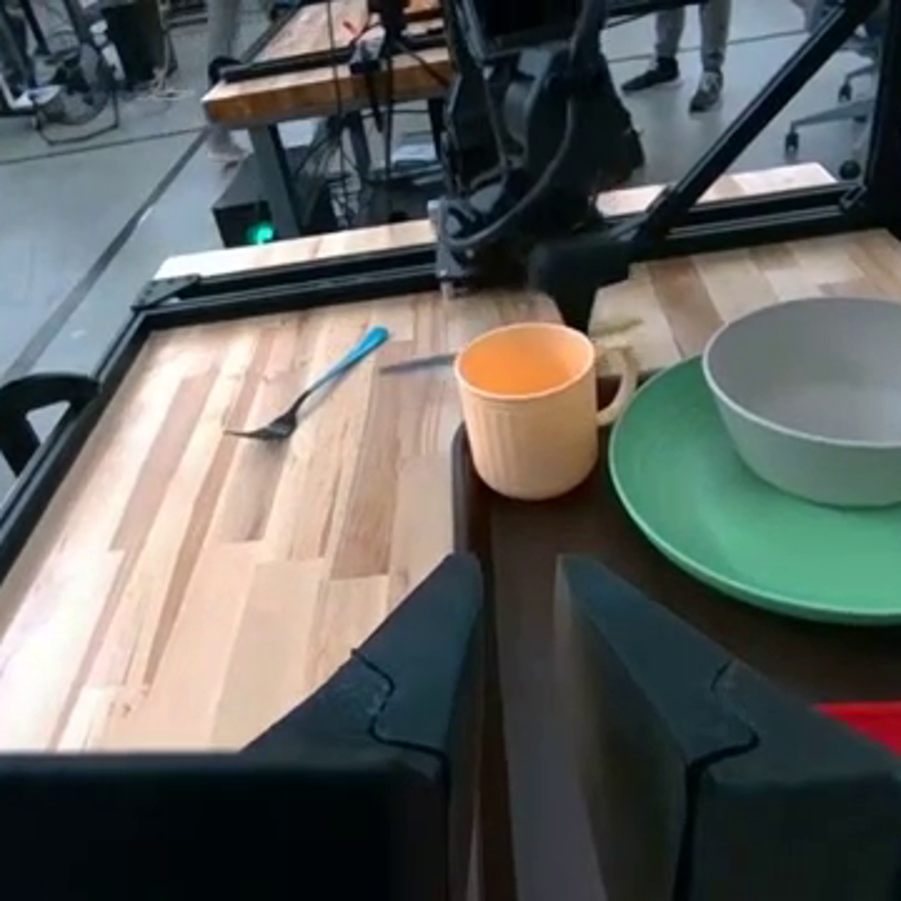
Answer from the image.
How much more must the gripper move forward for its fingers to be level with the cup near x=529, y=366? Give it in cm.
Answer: Looks like 42.6 cm.
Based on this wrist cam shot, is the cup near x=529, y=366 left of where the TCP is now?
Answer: No.
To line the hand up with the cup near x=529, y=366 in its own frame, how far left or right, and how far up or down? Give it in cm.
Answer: Move the gripper 3.8 cm right and 7.1 cm down.
